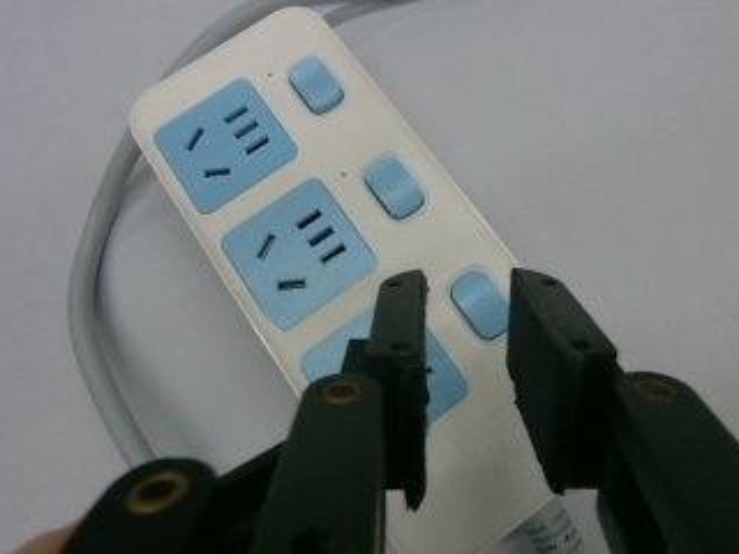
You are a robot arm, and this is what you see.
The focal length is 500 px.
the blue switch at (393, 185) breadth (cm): 1.2
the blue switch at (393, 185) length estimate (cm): 1.9
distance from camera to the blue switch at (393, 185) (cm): 14.3
